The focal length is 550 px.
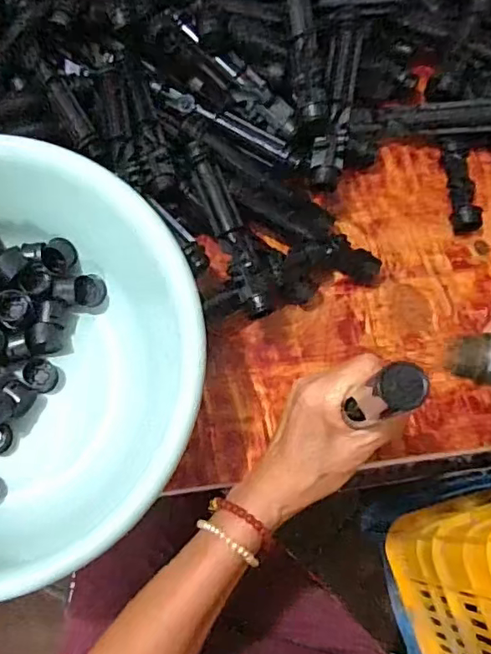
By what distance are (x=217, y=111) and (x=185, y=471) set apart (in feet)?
0.979

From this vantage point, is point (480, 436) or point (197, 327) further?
point (480, 436)

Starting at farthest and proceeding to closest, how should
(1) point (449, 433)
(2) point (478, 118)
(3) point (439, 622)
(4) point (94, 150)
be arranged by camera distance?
(3) point (439, 622)
(2) point (478, 118)
(1) point (449, 433)
(4) point (94, 150)

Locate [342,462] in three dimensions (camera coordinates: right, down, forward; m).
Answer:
(0.058, 0.087, 0.358)

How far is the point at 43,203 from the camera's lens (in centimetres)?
41.3

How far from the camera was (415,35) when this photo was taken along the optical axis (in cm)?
54.7

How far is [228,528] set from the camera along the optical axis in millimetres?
349

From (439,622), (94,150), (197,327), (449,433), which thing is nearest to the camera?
(197,327)

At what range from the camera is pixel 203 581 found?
1.102 feet

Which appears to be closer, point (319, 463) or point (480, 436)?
point (319, 463)

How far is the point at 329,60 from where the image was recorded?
484 mm

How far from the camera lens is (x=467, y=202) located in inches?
20.59

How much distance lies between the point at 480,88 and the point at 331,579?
81.8 cm

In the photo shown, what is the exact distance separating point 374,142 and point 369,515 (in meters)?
0.741

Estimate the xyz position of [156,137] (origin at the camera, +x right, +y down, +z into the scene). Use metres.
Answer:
(-0.075, -0.148, 0.449)

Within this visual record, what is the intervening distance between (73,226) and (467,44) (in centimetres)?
36.4

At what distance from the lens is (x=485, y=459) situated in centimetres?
101.6

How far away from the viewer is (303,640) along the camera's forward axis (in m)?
0.475

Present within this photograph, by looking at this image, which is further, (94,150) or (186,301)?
(94,150)

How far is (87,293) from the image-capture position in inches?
16.85

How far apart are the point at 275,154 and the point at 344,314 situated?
14.0 cm

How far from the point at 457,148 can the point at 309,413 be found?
0.958 feet

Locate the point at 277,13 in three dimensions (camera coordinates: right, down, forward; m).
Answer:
(0.017, -0.237, 0.463)
